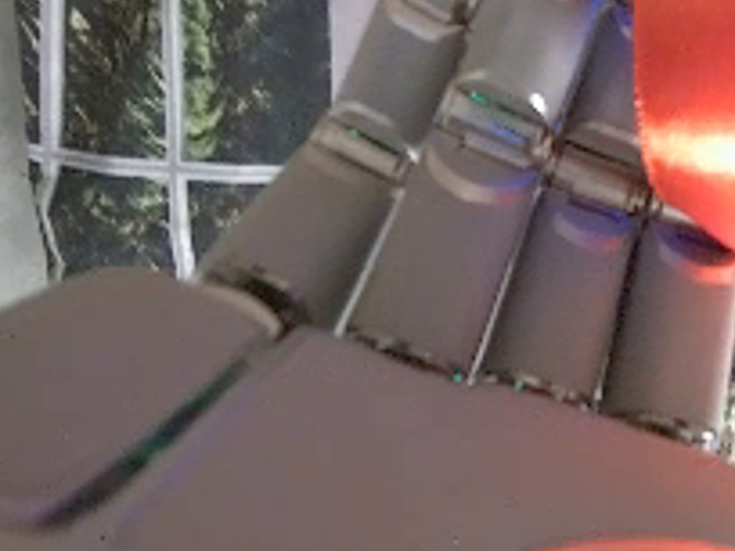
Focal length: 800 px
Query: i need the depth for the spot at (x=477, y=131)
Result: 10.8 cm
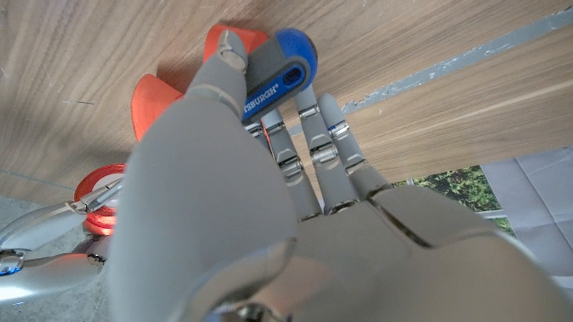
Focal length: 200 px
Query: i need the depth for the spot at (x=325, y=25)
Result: 17.8 cm
